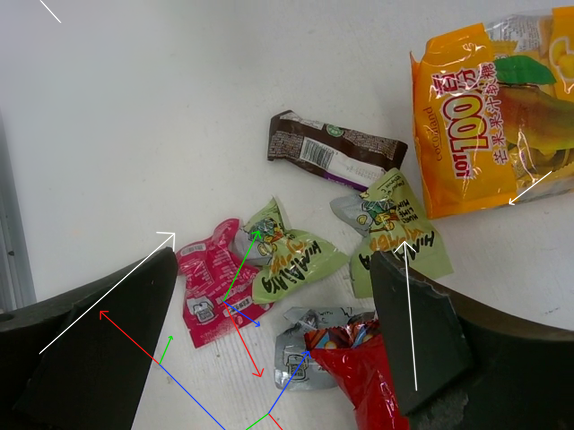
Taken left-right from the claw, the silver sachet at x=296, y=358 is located 0.5 inches right.
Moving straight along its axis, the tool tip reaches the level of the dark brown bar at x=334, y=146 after 6.7 inches.
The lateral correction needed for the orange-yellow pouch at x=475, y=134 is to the right.
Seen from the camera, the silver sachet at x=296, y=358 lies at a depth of 11.7 inches.
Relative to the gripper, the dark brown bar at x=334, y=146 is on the right.
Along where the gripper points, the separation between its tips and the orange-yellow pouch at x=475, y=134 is 4.7 inches.
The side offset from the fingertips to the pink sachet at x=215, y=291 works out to 2.2 inches left.
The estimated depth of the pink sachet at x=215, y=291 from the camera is 12.1 inches.
